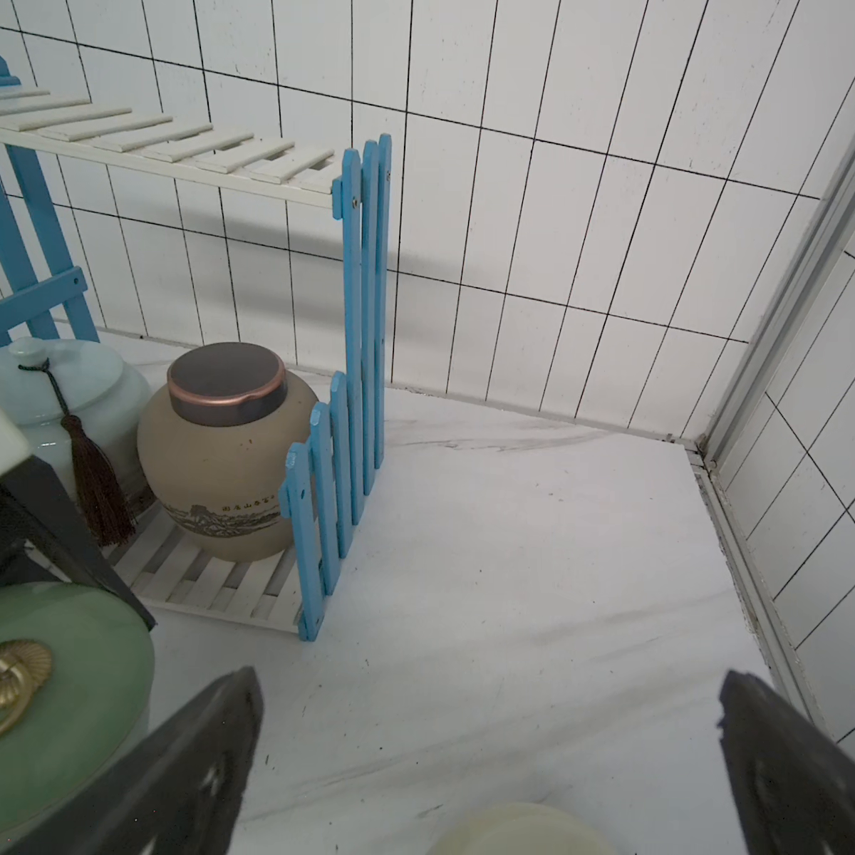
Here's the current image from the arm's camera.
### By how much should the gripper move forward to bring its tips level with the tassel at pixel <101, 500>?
0.211 m ahead.

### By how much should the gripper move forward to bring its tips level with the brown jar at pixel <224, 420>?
0.212 m ahead.

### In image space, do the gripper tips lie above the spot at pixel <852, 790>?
Yes.

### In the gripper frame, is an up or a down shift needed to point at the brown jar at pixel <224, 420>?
Move down.

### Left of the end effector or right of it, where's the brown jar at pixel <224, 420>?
I'd say left.

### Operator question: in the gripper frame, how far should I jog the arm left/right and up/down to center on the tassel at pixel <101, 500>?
It's 0.272 m left and 0.102 m down.

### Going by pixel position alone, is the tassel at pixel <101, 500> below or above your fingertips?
The tassel at pixel <101, 500> appears above the fingertips in the 2D image.

